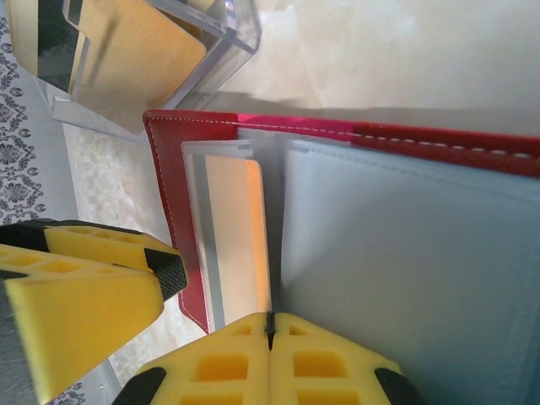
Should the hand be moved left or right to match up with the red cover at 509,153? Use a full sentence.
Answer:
For alignment with the red cover at 509,153, the direction of travel is right.
